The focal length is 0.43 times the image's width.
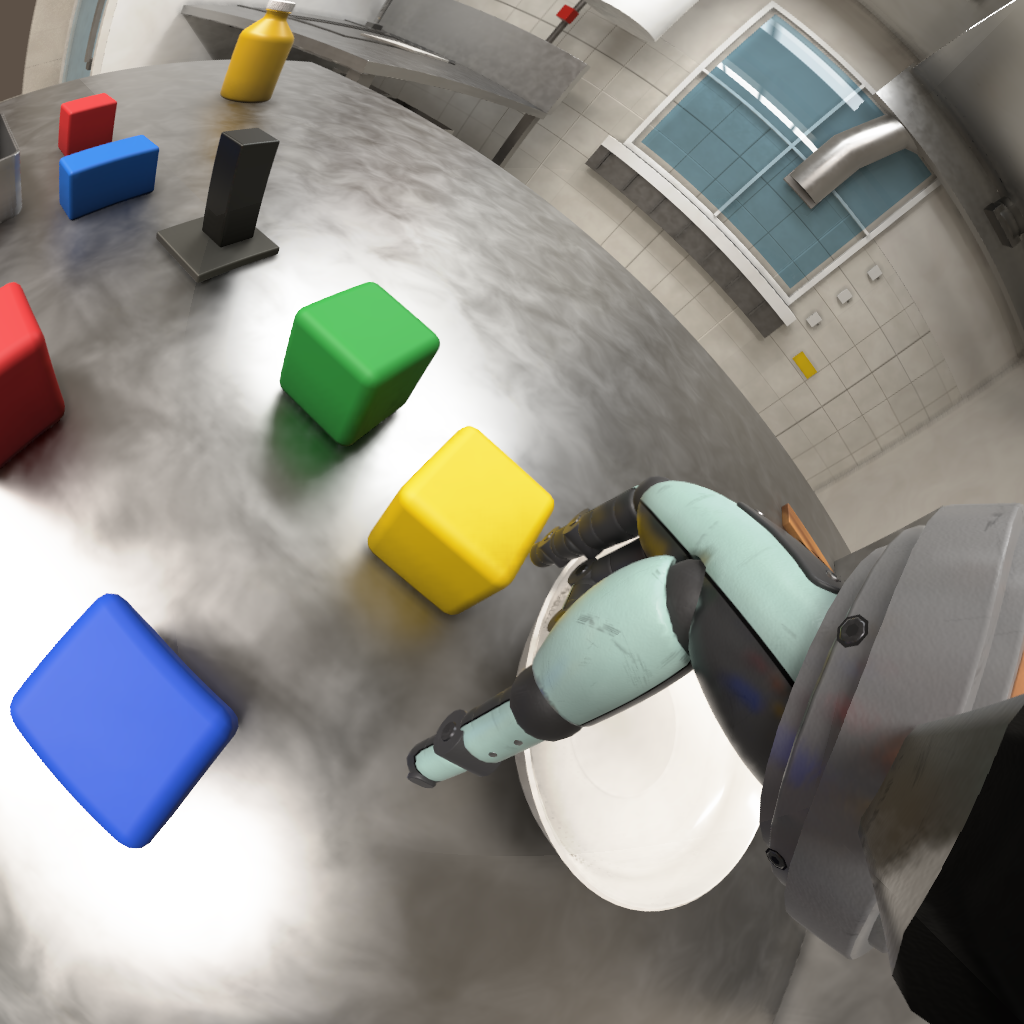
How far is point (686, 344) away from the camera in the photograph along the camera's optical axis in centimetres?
69.8

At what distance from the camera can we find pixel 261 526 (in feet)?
0.656

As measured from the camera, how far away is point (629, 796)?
0.773ft

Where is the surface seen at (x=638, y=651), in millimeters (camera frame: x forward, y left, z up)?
(73, -22, -25)

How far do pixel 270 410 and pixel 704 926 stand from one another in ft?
1.626

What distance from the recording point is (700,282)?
260.0cm

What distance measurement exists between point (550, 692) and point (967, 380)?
3.924 metres

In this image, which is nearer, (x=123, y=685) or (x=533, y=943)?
(x=123, y=685)

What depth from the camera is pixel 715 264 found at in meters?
2.377

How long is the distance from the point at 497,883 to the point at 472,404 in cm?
31.8

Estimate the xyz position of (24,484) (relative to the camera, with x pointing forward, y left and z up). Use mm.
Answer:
(124, 251, 14)

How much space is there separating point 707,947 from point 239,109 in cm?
111.0

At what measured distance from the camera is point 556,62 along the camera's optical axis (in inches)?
62.06

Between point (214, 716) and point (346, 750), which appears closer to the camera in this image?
point (214, 716)

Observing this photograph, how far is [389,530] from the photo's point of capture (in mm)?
201

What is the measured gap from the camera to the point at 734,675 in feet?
0.180

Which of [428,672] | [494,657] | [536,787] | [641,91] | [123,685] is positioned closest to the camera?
[123,685]

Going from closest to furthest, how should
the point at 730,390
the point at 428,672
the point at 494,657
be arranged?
1. the point at 428,672
2. the point at 494,657
3. the point at 730,390

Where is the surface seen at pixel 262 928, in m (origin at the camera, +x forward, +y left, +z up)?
(0.108, 0.111, -0.186)

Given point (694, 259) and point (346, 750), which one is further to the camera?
point (694, 259)

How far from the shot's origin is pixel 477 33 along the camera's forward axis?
1.547 m

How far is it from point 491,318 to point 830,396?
3325mm

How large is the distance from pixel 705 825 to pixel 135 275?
56.6 centimetres
